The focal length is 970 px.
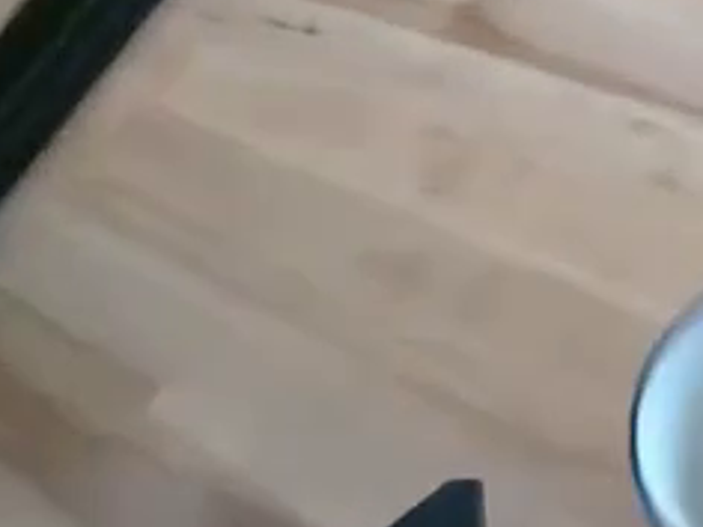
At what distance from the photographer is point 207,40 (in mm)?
574

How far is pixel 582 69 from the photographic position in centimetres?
43.9

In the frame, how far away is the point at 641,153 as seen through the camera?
40.2 cm

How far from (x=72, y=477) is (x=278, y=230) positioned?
14.5cm

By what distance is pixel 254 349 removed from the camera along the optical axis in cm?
44.9

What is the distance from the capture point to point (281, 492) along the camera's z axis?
0.405 m

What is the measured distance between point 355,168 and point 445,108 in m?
0.051

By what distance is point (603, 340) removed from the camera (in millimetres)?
367

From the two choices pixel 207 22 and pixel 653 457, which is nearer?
pixel 653 457

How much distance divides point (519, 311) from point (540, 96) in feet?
0.360

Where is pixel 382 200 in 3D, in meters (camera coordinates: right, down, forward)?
(0.016, -0.028, 0.457)

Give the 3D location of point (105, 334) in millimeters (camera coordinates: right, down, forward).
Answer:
(-114, 36, 497)

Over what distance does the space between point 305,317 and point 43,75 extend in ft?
0.830

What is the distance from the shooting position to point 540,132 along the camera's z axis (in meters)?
0.433

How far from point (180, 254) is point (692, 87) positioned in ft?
0.842

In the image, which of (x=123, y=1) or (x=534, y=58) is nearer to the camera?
(x=534, y=58)

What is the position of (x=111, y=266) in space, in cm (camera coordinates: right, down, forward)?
(-11.6, 0.3, 51.9)

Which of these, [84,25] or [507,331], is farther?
[84,25]

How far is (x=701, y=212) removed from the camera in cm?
37.4

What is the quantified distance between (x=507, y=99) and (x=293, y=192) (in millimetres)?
113

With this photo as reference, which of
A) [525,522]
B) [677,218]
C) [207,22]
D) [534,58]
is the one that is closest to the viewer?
[525,522]

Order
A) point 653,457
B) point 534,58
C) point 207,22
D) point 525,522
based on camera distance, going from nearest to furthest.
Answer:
point 653,457 < point 525,522 < point 534,58 < point 207,22

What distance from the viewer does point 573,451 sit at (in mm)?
351
